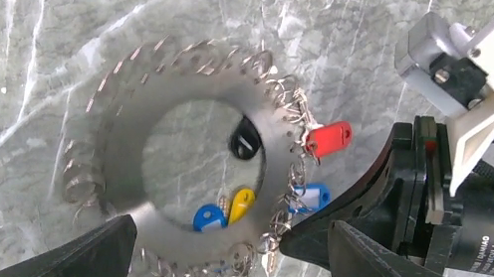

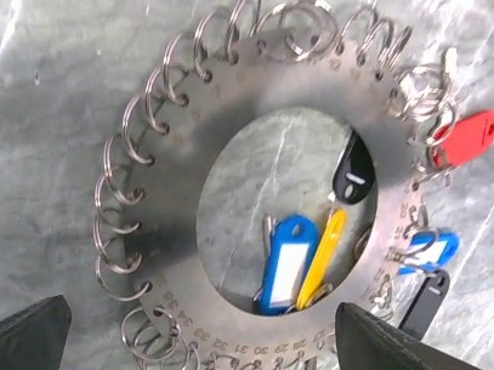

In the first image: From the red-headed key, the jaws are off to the left as seen in the photo.
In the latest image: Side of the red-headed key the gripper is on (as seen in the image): left
